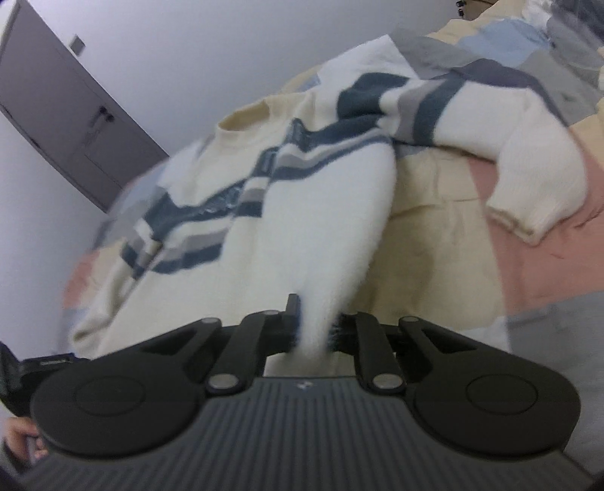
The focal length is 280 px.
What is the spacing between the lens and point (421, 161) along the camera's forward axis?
0.955ft

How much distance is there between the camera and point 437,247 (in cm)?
22.4

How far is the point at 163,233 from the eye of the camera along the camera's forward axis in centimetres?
45.7

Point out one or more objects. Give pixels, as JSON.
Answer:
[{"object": "grey door", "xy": [64, 125]}]

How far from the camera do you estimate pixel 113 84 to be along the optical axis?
3.362 feet

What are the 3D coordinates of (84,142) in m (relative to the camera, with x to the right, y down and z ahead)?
(-1.430, -0.601, 1.301)

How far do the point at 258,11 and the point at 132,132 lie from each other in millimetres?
972

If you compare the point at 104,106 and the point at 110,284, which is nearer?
the point at 110,284

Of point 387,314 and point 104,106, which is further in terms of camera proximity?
point 104,106

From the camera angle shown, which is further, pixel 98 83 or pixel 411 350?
pixel 98 83

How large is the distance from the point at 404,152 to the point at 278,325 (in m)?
0.283

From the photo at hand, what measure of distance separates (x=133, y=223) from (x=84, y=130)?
1.218 m

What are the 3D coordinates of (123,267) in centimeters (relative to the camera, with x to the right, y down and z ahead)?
(-38.9, 6.6, 50.0)

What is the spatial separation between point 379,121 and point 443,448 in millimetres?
355

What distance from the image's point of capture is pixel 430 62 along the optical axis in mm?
357

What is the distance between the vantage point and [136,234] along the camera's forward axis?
1.729 feet

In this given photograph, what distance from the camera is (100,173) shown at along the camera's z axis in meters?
1.523

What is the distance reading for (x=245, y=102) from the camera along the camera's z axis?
1161 millimetres
